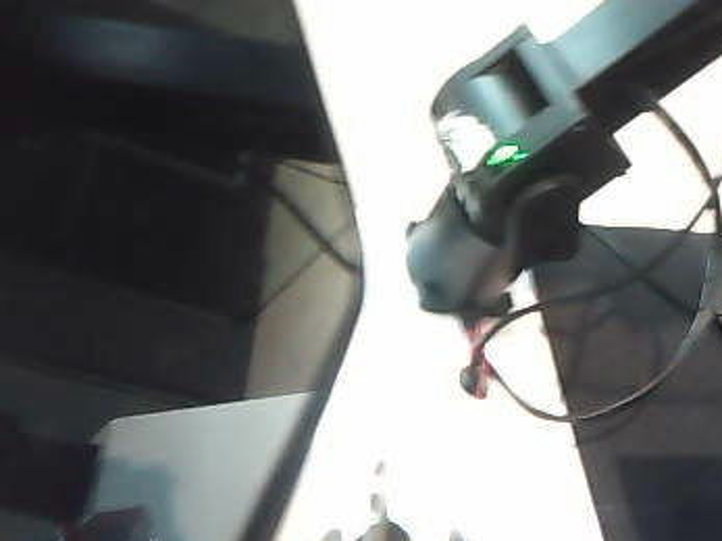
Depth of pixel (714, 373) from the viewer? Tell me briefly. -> 541 mm.
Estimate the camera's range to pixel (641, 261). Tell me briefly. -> Pixel (641, 261) sits about 580 mm away.
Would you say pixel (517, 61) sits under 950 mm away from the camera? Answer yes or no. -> yes
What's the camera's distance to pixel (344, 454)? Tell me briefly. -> 425 mm or so.
